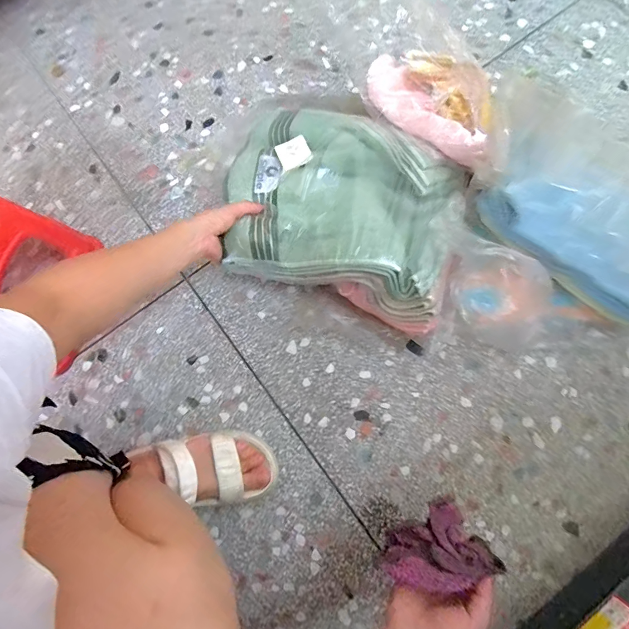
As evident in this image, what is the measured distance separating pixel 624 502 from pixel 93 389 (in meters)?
0.87

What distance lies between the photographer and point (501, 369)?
2.063 ft

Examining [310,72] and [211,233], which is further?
[310,72]

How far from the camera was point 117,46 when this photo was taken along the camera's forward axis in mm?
830

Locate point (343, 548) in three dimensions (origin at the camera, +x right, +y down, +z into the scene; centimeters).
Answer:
(4.3, 35.4, 57.2)

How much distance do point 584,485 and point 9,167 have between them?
118.1cm

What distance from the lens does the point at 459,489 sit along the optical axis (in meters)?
0.58

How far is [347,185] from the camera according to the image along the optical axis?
56.6cm

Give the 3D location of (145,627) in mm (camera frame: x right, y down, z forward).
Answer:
(-89, 165, 199)

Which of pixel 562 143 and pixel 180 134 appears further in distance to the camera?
pixel 180 134

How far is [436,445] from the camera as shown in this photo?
0.61m

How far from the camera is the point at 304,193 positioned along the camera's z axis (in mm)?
565

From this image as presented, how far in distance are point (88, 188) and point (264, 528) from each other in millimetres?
696

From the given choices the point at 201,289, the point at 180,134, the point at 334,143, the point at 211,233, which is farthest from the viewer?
the point at 180,134

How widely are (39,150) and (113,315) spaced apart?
0.59 m

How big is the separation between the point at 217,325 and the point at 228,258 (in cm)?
13.5

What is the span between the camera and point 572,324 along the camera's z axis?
62.2 centimetres

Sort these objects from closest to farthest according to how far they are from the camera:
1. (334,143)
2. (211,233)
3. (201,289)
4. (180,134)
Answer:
(211,233), (334,143), (201,289), (180,134)

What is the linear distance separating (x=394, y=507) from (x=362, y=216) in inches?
17.43

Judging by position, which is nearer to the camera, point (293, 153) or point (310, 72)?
point (293, 153)

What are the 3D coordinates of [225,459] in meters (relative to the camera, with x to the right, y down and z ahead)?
(-0.130, 0.211, 0.551)

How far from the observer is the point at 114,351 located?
654 millimetres

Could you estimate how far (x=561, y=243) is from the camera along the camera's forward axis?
57.0 cm
